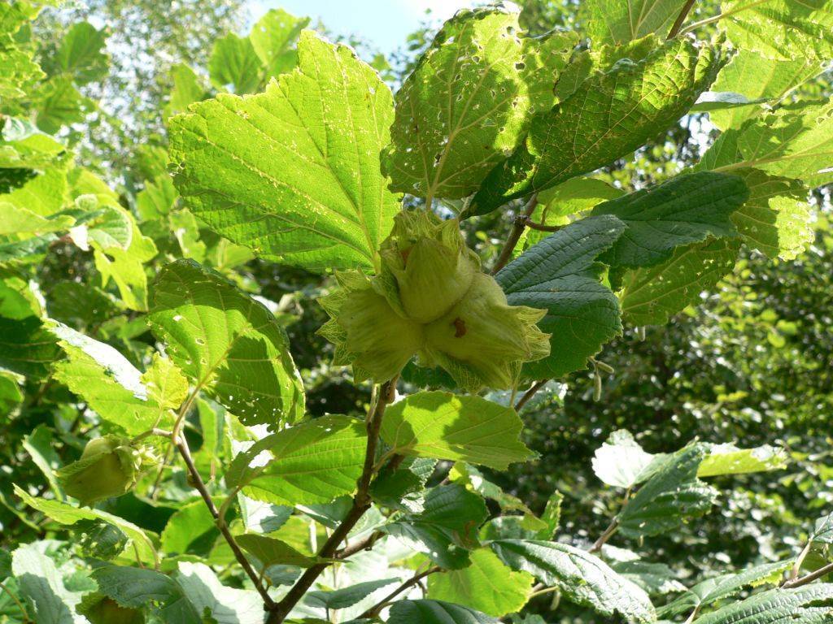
Can you estimate how wide the frilled husk leaf at (486, 338) actually is, in cm? Round it.
Approximately 3 centimetres.
Looking at the hazel nut in leafy bract at (430, 311), how wide is it, in cm? Round it.
Approximately 6 centimetres.
Looking at the picture, what's the actual width of the small unripe nut at (102, 470), in cm? Round it.
Approximately 2 centimetres.
Taking depth into account, what's the distance between the branch at (220, 520) and the hazel nut in leafy bract at (430, 311), in cm? Round it.
Approximately 11 centimetres.
Which one's further back, the hazel nut in leafy bract at (430, 311) or the branch at (220, 520)?
The branch.
